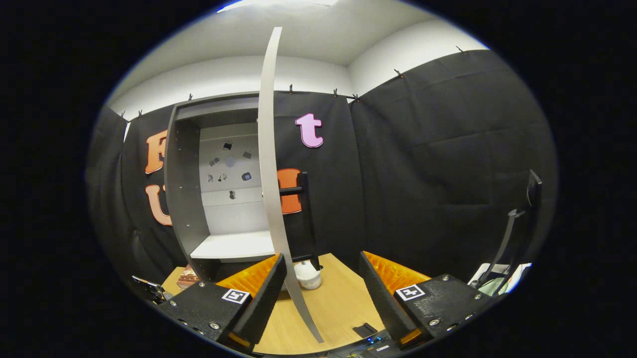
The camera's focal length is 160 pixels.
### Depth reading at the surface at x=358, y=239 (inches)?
41.4 inches

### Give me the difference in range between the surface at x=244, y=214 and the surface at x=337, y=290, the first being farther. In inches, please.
7.4 inches

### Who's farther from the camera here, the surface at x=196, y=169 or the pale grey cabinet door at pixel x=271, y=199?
The surface at x=196, y=169

